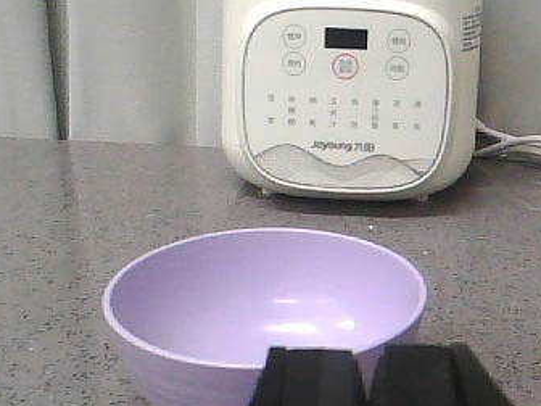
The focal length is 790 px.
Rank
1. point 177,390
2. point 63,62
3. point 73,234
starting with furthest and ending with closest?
point 63,62 > point 73,234 > point 177,390

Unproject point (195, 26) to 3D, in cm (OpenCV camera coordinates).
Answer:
(-7.0, -16.8, 77.1)

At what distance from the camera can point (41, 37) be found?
0.791m

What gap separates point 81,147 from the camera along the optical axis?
0.789 meters

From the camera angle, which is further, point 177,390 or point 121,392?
point 121,392

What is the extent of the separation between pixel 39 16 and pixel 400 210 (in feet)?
1.331

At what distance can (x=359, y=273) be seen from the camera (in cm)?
38.1

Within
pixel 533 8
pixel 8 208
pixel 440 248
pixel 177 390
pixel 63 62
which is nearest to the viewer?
pixel 177 390

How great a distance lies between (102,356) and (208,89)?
0.410m

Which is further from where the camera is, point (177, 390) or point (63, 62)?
point (63, 62)

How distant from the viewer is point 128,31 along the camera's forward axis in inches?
30.40

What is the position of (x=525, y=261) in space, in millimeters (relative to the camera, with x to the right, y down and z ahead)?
(167, 39, 510)

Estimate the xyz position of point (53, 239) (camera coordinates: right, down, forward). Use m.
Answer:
(-0.145, 0.024, 0.564)

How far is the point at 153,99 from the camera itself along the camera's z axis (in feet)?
2.598

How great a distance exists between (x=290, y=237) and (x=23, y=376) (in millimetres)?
140

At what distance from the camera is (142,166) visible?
724mm

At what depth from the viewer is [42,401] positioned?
374 millimetres

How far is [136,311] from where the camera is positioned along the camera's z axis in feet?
1.164

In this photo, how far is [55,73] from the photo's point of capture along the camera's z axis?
0.808 meters

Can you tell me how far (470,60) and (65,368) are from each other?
0.357 meters

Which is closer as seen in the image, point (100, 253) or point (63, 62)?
point (100, 253)

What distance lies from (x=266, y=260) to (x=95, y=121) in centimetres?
44.8

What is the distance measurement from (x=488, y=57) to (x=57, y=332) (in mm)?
472
